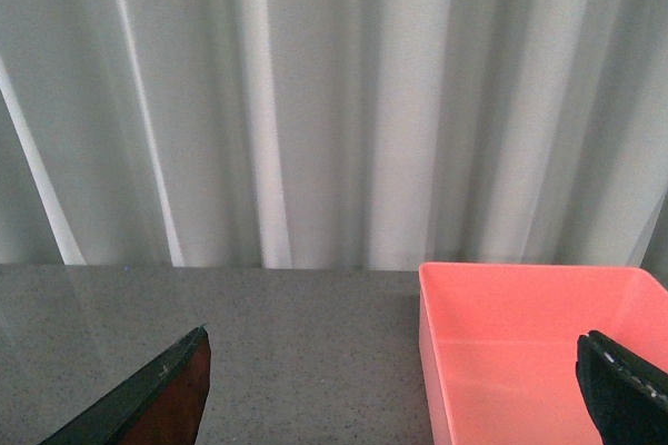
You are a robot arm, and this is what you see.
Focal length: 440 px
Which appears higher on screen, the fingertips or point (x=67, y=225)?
Point (x=67, y=225).
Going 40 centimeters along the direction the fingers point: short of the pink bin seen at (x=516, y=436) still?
No.
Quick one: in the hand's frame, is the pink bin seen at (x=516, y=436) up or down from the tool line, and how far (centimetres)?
28.9 centimeters down.
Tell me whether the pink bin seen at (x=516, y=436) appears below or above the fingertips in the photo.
Below.
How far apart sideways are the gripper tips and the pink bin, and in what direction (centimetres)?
14.6 centimeters to the right.
